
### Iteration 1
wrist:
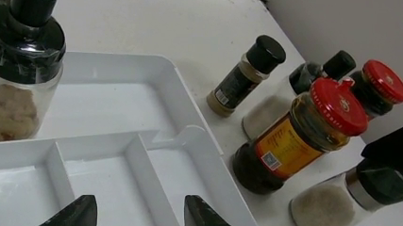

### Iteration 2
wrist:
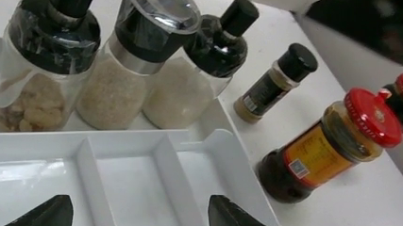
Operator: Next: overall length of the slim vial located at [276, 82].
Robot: It's about 4.3 in long.
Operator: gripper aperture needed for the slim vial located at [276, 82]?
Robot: Around 1.3 in across.
